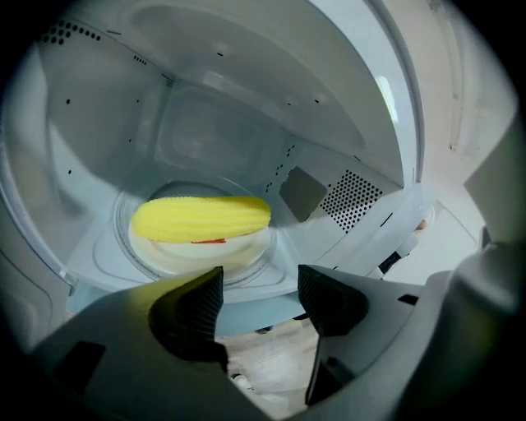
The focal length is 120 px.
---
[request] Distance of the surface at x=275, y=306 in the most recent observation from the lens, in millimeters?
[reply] 152
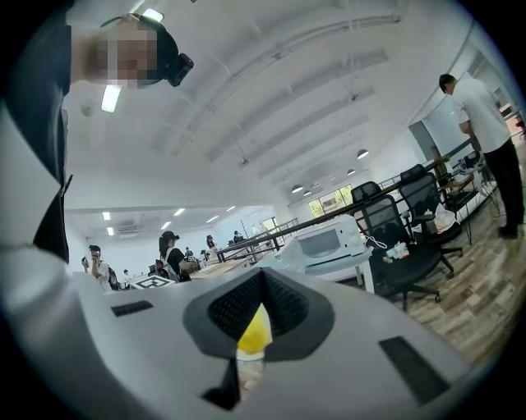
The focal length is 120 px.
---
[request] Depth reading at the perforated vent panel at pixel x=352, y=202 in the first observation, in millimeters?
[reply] 127
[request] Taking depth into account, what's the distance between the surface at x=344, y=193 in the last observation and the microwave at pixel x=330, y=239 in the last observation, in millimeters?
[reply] 5555
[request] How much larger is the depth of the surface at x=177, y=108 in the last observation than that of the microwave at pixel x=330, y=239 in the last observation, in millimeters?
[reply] 659
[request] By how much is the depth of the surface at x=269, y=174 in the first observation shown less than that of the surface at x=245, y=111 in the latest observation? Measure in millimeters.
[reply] 2101
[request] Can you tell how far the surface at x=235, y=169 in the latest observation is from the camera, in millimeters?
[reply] 4372
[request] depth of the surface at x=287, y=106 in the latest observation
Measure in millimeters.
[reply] 2621
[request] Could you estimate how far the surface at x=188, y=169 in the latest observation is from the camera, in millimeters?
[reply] 2775
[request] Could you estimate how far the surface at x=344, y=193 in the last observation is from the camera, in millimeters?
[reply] 5188
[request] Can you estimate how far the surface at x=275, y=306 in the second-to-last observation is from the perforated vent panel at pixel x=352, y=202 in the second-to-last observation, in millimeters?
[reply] 175
